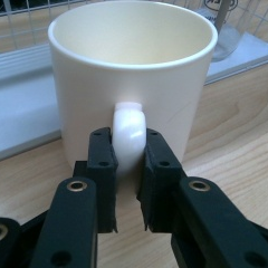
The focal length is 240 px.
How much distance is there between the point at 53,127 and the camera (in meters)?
0.216

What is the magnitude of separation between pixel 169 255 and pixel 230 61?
247mm

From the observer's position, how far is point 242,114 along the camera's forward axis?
0.284m

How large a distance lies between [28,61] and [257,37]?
13.87 inches

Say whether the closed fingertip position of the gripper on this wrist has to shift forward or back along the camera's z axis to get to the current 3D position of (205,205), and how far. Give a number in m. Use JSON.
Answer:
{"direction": "back", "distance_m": 0.048}

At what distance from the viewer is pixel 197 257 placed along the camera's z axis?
6.8cm

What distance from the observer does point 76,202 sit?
6.2cm

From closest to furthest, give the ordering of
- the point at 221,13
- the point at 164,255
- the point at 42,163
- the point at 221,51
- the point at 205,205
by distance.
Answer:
1. the point at 205,205
2. the point at 164,255
3. the point at 42,163
4. the point at 221,13
5. the point at 221,51

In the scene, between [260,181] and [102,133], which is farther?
[260,181]

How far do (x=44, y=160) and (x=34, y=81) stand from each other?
0.098 meters

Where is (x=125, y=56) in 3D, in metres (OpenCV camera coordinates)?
(-0.007, -0.062, 0.196)

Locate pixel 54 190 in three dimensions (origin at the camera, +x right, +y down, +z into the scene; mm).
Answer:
(-66, 46, 192)

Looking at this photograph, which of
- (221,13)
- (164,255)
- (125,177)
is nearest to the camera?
(125,177)

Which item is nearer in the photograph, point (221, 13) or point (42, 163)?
point (42, 163)

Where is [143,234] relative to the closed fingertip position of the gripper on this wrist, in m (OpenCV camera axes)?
(0.013, 0.067, 0.068)

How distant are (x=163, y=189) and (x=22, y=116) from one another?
0.186 metres

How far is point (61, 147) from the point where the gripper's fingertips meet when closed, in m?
0.123

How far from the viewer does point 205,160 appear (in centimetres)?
23.6

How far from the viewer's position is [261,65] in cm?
35.5

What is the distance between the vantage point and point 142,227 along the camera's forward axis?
0.185m

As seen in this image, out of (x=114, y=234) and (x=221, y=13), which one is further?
(x=221, y=13)

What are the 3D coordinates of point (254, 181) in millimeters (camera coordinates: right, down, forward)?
(103, 41, 227)

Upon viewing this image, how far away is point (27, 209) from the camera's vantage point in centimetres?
17.9

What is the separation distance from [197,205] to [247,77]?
0.310 metres

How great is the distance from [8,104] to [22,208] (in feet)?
0.356

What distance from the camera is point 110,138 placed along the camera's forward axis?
0.098 m

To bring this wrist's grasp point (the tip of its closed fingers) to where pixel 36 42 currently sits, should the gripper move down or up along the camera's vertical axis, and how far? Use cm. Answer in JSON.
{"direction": "up", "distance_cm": 13.8}
